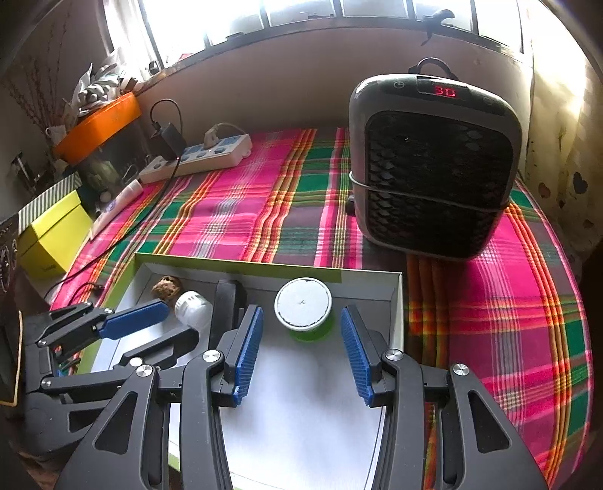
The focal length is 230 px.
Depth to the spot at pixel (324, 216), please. ~22.3 cm
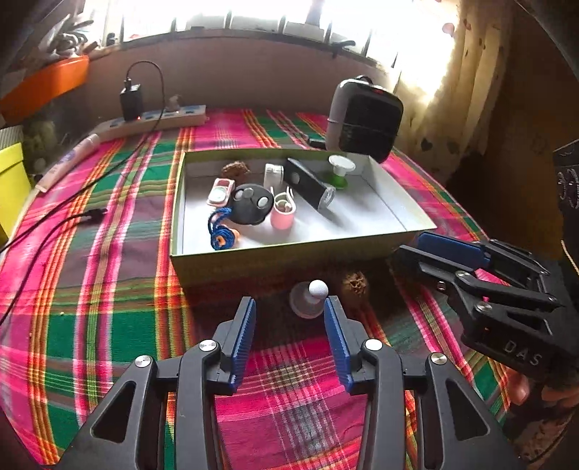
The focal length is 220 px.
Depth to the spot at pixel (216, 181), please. ~19.7 cm
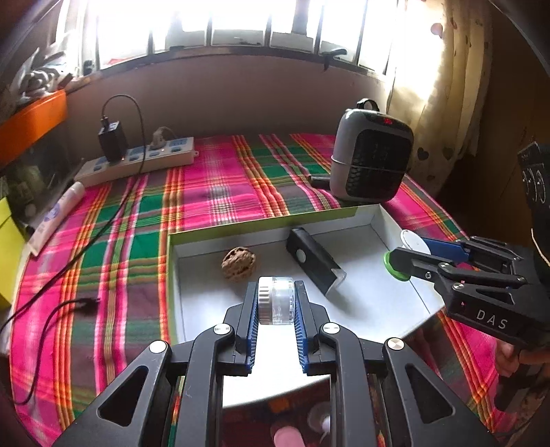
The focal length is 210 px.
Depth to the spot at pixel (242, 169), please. ~33.3 cm
